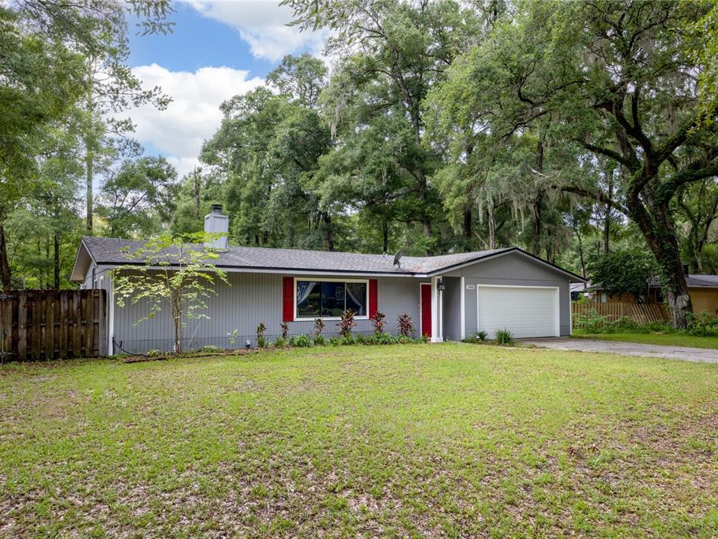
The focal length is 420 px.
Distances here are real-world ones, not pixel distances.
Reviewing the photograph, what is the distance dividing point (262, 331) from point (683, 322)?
1577 cm

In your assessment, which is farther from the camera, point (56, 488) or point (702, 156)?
point (702, 156)

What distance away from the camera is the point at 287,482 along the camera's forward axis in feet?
11.3

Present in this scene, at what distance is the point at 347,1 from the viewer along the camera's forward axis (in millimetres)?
3081

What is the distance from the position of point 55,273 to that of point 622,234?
106 feet

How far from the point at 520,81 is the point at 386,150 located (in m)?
9.38

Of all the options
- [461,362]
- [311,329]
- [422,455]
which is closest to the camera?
[422,455]

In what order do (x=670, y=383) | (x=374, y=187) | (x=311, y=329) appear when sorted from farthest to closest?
(x=374, y=187) > (x=311, y=329) > (x=670, y=383)

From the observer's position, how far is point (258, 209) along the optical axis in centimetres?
2633

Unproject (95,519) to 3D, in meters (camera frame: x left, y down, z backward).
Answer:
(1.80, 1.71, -2.95)

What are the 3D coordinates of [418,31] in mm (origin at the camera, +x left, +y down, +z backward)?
(-2937, -11747, -20711)

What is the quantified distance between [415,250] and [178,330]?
1504 centimetres

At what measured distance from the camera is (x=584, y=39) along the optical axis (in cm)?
1094

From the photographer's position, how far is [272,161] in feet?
78.8

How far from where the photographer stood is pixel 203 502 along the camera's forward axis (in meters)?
3.16

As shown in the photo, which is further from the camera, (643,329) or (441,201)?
(441,201)

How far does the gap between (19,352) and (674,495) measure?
10.3 metres

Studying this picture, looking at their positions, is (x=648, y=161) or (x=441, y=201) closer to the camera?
(x=648, y=161)

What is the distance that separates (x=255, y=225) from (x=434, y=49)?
1442 cm

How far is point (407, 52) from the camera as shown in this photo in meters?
21.7

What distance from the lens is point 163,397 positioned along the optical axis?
5.65 m

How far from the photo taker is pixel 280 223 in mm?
25547

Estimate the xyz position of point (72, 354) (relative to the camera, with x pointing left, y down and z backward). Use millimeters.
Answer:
(5851, 1736, -8818)
